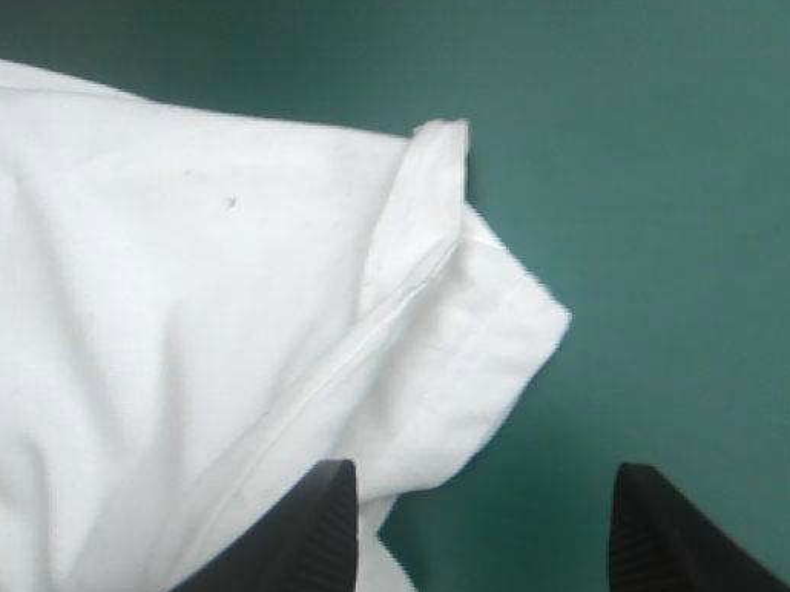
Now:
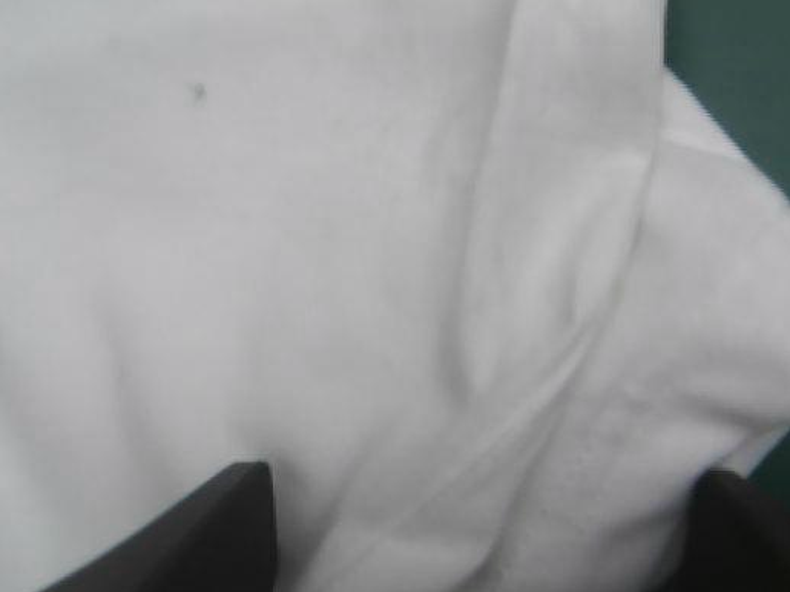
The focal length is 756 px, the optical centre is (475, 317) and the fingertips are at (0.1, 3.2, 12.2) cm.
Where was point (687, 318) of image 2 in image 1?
[488, 316]
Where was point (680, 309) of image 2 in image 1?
[485, 312]
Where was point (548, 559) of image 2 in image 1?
[421, 429]
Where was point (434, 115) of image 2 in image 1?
[353, 215]
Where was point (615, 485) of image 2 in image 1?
[459, 397]
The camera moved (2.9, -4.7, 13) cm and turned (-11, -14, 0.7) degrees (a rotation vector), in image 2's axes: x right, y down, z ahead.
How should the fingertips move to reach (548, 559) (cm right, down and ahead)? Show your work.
In image 1: (421, 429)
Lens distortion: small
Corrected for the turn = (421, 429) rotated by (11, 14, -0.7) degrees = (608, 282)
Parallax in y = 282 − 559 = -277 px
Pixels from centre = 282 − 317 = -35 px
Depth = (focal length × move down − pixels from centre × move ahead) / parallax = (756 × (-4.7) − (-35) × 13) / (-277) = (-3553.2 − (-455)) / (-277) = -3098.2 / (-277) = 11.2 cm
Right of the camera = (x − centre x) × depth / focal length = (548 − 475) × 11.2 / 756 = 1.1 cm
Down from the camera = (y − centre y) × depth / focal length = (559 − 317) × 11.2 / 756 = 3.6 cm
From the fingertips = (right, down, depth) − fingertips = (1.1, 3.6, 11.2) − (0.1, 3.2, 12.2) = (1.0, 0.4, -1.0) cm
Is that point where the fingertips would close? yes
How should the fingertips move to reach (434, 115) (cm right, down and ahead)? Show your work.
In image 1: (353, 215)
Lens distortion: small
Corrected for the turn = (353, 215) rotated by (11, 14, -0.7) degrees = (536, 63)
Parallax in x = 536 − 434 = 102 px
Pixels from centre = 536 − 475 = 61 px
Depth = (focal length × move right − pixels from centre × move ahead) / parallax = (756 × 2.9 − 61 × 13) / 102 = (2192.4 − 793) / 102 = 1399.4 / 102 = 13.7 cm
Right of the camera = (x − centre x) × depth / focal length = (434 − 475) × 13.7 / 756 = -0.7 cm
Down from the camera = (y − centre y) × depth / focal length = (115 − 317) × 13.7 / 756 = -3.7 cm
From the fingertips = (right, down, depth) − fingertips = (-0.7, -3.7, 13.7) − (0.1, 3.2, 12.2) = (-0.8, -6.9, 1.5) cm
Is that point where the fingertips would close? no
